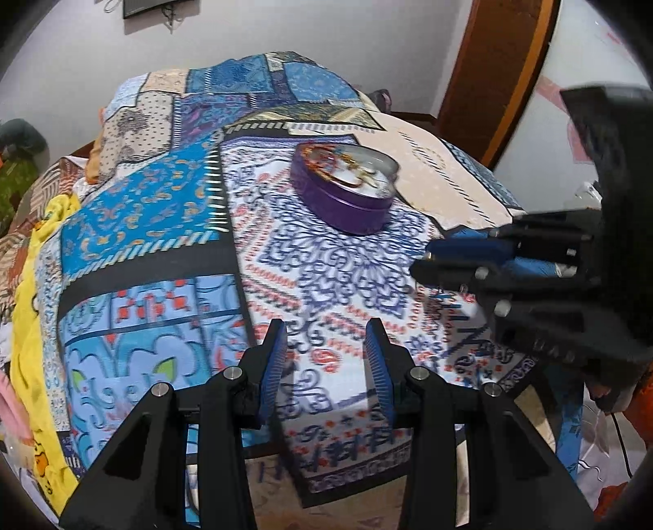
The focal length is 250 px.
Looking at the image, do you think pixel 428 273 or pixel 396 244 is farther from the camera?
pixel 396 244

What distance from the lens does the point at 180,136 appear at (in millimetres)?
416

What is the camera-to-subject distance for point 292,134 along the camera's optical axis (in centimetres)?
27.8

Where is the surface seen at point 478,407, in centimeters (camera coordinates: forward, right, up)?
(5.8, 4.7, -4.5)

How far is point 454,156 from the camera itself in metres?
0.340

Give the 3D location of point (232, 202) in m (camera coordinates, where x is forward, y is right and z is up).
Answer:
(0.211, -0.086, 0.055)

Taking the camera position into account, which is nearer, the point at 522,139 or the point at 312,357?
the point at 312,357

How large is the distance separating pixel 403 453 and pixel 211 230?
0.648ft

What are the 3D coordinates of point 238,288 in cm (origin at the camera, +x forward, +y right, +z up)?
(16.0, -6.0, -1.7)

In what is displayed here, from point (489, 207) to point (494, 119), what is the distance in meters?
1.720

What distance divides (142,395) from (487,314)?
193 millimetres

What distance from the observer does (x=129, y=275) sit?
0.139 m

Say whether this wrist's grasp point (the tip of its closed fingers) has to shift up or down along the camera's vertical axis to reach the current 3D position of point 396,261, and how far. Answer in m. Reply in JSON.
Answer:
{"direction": "up", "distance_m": 0.036}

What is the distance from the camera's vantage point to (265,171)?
22.9cm

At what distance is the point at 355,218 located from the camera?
7.17 inches

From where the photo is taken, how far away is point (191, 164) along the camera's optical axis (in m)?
0.241

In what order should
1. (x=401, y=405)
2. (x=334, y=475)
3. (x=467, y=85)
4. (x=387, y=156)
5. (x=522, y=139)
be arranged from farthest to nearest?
(x=467, y=85)
(x=522, y=139)
(x=387, y=156)
(x=334, y=475)
(x=401, y=405)

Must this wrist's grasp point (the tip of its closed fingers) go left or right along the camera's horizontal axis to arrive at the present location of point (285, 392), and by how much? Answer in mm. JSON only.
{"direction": "left", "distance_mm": 23}

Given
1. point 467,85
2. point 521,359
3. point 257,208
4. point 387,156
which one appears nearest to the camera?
point 521,359

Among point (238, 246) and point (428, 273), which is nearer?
point (428, 273)

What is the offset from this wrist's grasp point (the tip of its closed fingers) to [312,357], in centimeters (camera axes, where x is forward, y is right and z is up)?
(0.8, -0.8, -2.0)

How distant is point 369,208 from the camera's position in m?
0.175

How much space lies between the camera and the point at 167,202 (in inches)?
8.07

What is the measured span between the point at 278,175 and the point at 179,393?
204mm

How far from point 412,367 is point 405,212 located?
165 mm

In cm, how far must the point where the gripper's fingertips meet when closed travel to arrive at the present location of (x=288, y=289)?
4.4

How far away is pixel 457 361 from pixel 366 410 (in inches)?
2.49
